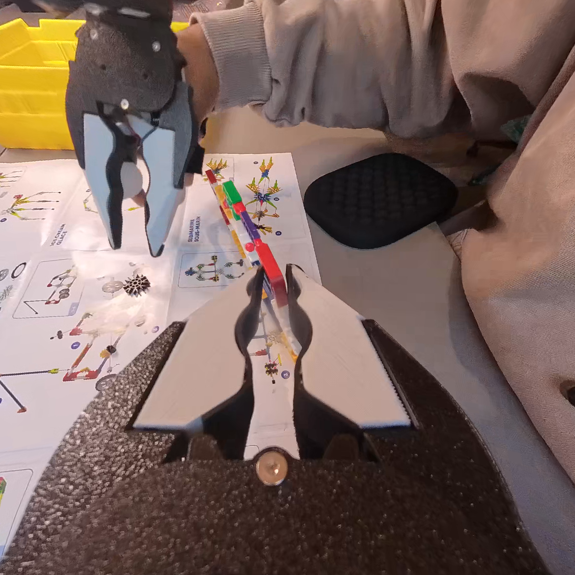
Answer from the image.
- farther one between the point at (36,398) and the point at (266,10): point at (266,10)
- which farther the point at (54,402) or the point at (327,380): point at (54,402)
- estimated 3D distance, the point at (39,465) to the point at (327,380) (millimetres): 218
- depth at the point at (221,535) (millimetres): 42
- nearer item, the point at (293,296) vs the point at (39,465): point at (293,296)
